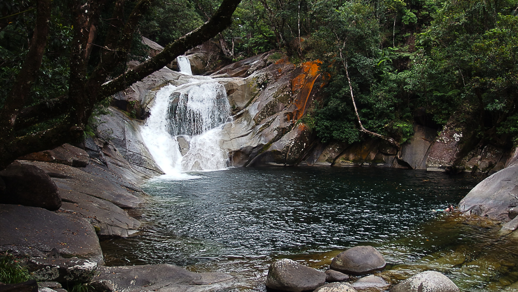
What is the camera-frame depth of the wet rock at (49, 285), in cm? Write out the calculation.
Opposite edges: (38, 285), (61, 285)
Physical span across the view ≈ 35.0 cm
Apparent span = 61 - 38 = 23 px
Focal length ≈ 310 px
Depth = focal length * physical span / apparent span = 310 * 35.0 / 23 = 471.7 cm
